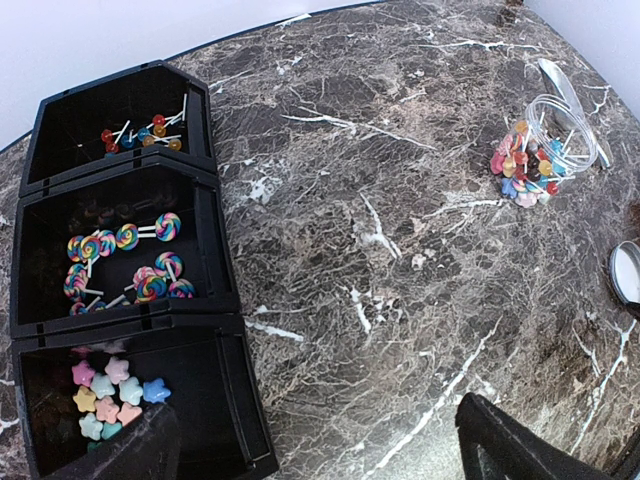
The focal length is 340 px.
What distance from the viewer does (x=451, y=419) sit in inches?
9.83

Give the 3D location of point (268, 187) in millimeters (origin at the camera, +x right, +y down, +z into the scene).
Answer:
(-41, -51, 320)

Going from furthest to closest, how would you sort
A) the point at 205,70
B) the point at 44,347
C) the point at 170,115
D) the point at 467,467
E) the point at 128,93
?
the point at 205,70
the point at 170,115
the point at 128,93
the point at 44,347
the point at 467,467

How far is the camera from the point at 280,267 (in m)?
0.29

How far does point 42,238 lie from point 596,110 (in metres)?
0.78

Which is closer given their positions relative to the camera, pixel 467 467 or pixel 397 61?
pixel 467 467

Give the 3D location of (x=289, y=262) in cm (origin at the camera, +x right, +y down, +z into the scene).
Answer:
(-1.9, 1.8, 29.5)

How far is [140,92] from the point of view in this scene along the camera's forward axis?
0.30 meters

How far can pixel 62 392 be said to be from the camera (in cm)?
22.2

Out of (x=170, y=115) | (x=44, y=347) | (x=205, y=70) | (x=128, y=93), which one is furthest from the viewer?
(x=205, y=70)

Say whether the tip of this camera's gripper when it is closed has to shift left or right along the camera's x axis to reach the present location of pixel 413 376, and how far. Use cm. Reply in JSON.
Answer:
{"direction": "right", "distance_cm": 8.2}

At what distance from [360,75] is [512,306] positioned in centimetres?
31.1

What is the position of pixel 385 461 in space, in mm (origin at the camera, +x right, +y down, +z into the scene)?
(60, 179, 236)

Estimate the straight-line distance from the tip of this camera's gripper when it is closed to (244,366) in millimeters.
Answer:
149

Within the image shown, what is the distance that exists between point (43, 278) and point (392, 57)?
472 millimetres

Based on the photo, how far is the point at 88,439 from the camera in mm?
216

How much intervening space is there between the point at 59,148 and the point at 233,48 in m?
0.25

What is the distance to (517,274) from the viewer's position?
0.30 metres

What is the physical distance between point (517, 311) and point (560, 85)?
314 millimetres

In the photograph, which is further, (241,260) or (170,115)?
(170,115)

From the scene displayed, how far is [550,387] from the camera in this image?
25.9 cm

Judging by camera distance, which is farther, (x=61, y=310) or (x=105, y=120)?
(x=105, y=120)

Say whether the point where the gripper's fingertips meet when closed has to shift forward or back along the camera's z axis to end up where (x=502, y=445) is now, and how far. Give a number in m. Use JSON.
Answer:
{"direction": "back", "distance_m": 0.028}

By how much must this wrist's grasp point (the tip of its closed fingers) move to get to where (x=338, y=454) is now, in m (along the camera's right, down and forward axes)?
(0.019, 0.116, 0.146)

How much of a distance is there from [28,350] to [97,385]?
0.07m

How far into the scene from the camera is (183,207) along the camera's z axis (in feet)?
0.98

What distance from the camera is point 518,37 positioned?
18.16 inches
